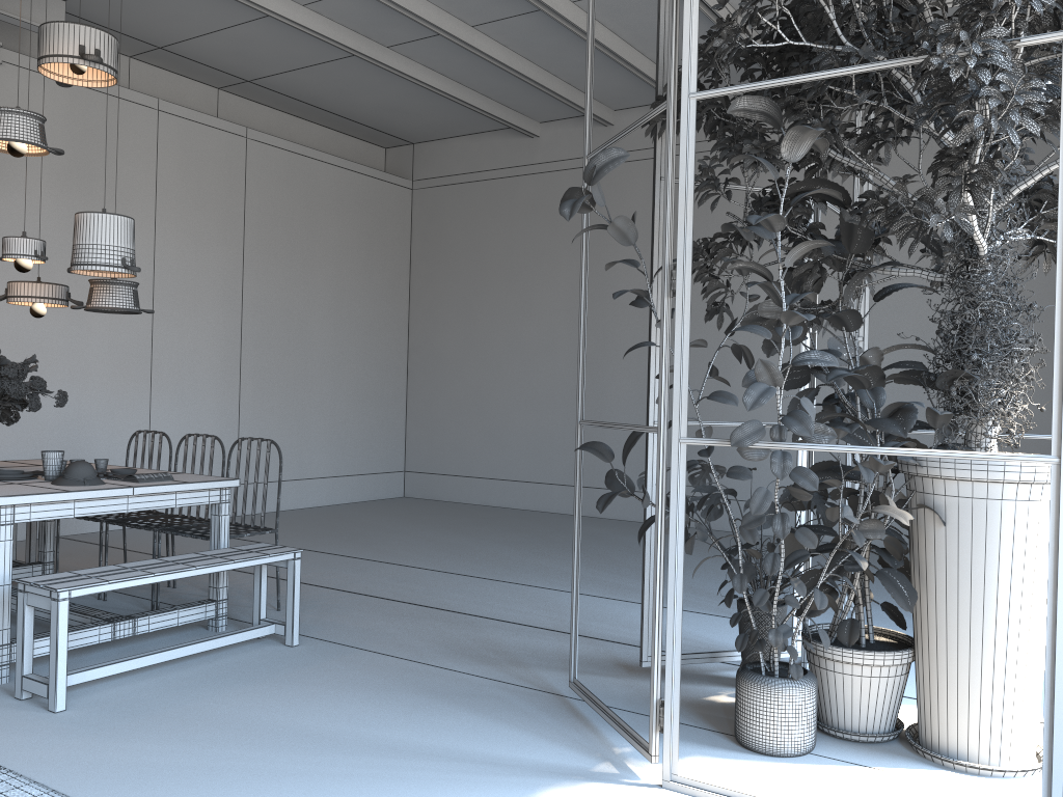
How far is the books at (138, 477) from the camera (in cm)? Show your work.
Edges: (104, 477), (173, 477)
Real span ≈ 34.8 cm
Span in the image = 173 - 104 = 69 px
Focal length ≈ 920 px
Depth = focal length × real span / span in the image = 920 × 34.8 / 69 = 464.0 cm
